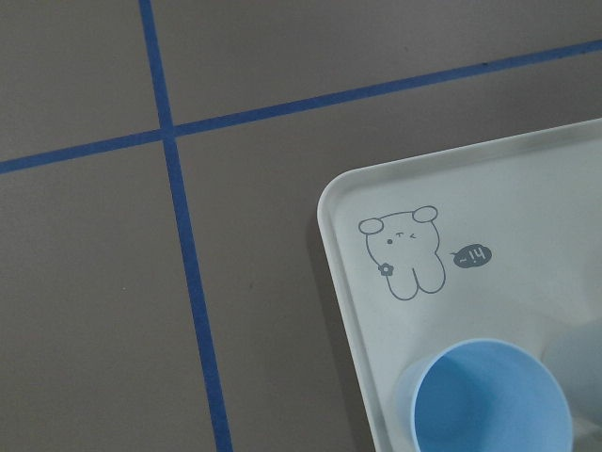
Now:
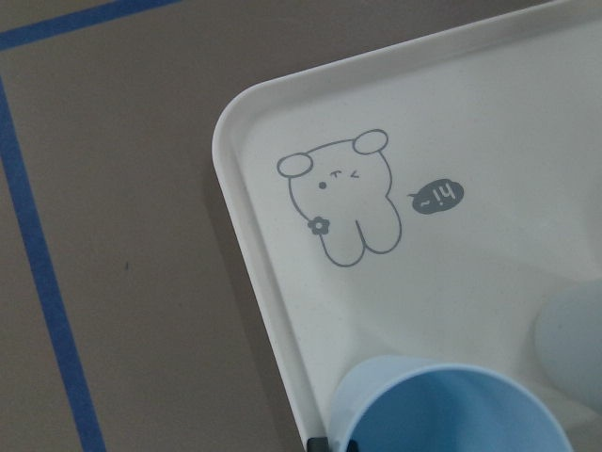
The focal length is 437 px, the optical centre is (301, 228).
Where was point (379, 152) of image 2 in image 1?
[431, 221]
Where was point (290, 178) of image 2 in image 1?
[367, 235]
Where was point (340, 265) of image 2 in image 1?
[399, 298]
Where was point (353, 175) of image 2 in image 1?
[411, 236]
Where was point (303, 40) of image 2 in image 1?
[380, 141]
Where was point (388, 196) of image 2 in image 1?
[436, 253]
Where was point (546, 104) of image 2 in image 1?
[555, 196]
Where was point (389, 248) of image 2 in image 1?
[436, 289]
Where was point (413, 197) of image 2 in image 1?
[454, 255]
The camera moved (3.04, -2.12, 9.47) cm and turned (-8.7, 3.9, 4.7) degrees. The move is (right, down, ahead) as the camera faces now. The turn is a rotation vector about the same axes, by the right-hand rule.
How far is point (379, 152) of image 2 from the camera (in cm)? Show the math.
In image 1: (431, 221)
Lens distortion: small
Without the rotation = (431, 221) rotated by (8.7, -3.9, -4.7) degrees = (397, 145)
Parallax in x = 397 − 379 = 18 px
Pixels from centre = 397 − 301 = 96 px
Depth = (focal length × move right − pixels from centre × move ahead) / parallax = (437 × 3.04 − 96 × 9.47) / 18 = (1328.48 − 909.12) / 18 = 419.36 / 18 = 23.3 cm
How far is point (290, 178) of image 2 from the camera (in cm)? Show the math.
In image 1: (367, 235)
Lens distortion: small
Without the rotation = (367, 235) rotated by (8.7, -3.9, -4.7) degrees = (335, 164)
Parallax in x = 335 − 290 = 45 px
Pixels from centre = 335 − 301 = 34 px
Depth = (focal length × move right − pixels from centre × move ahead) / parallax = (437 × 3.04 − 34 × 9.47) / 45 = (1328.48 − 321.98) / 45 = 1006.5 / 45 = 22.4 cm
